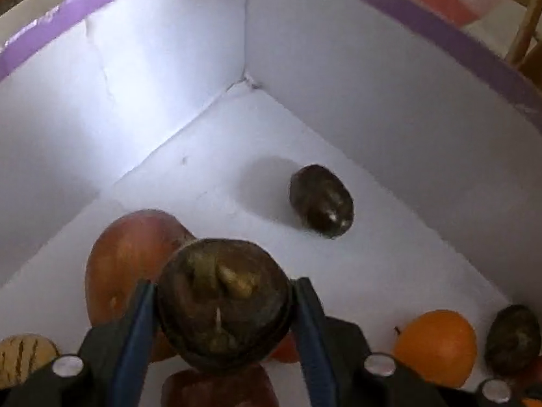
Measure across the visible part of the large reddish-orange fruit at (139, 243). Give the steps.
True size ~ 5.1 cm
Edges: (86, 299), (169, 214)
Size in the image = sqrt((169 - 86)**2 + (299 - 214)**2) = 119 px
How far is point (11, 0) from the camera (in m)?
1.009
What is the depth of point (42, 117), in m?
0.164
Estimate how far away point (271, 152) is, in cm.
23.8
